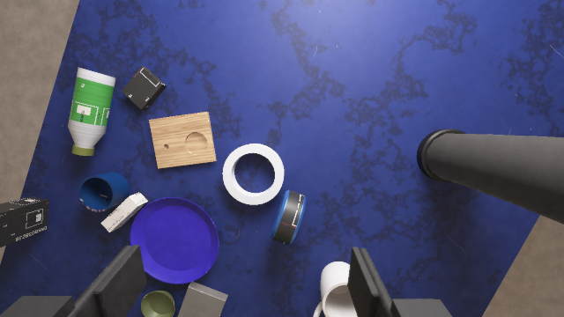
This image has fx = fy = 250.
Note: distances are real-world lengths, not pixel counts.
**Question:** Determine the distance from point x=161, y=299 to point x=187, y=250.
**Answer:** 11.4 centimeters.

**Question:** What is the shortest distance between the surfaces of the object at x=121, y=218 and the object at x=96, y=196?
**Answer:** 0.7 centimeters.

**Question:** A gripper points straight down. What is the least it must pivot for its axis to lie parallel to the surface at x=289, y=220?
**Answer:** 78 degrees.

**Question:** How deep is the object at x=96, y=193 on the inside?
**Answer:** 3.8 centimeters.

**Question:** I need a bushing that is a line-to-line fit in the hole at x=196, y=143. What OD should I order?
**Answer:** 4.1 centimeters.

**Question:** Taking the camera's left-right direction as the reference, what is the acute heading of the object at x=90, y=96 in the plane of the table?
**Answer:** 74 degrees.

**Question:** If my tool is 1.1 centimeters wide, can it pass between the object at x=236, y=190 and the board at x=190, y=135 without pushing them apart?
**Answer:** Yes.

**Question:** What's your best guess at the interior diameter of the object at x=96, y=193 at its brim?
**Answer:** 5.7 centimeters.

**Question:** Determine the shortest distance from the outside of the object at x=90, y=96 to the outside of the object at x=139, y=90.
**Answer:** 1.3 centimeters.

